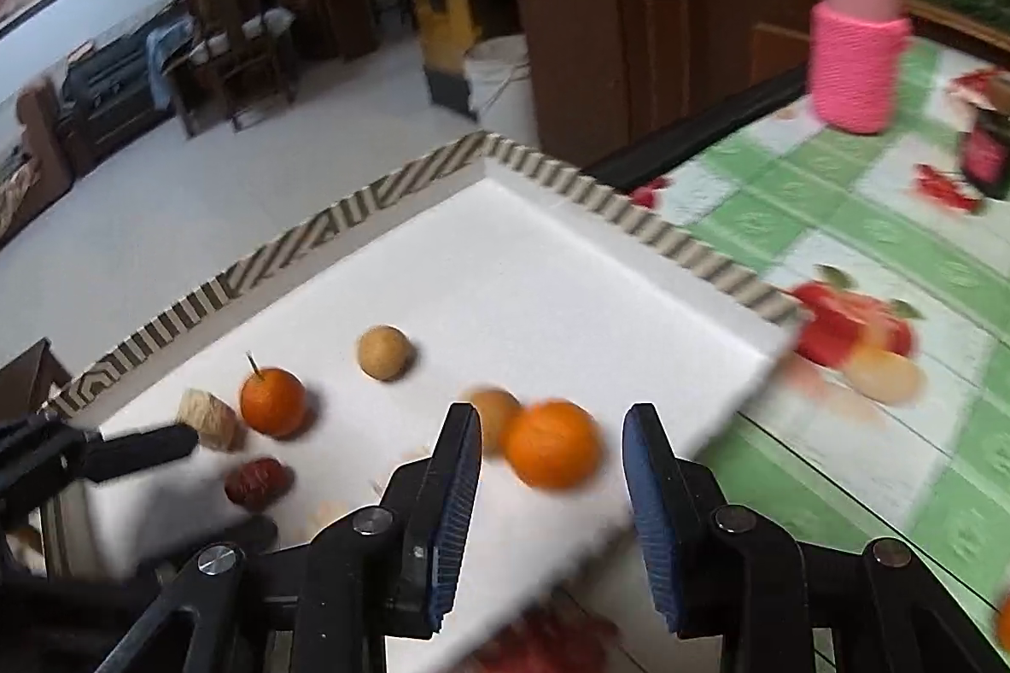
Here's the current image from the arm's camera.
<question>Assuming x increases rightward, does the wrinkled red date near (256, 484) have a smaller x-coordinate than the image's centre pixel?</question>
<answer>Yes.</answer>
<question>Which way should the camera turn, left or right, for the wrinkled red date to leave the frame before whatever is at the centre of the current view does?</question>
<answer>Right.</answer>
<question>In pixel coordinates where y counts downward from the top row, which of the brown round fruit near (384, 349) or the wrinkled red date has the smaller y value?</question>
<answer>The brown round fruit.</answer>
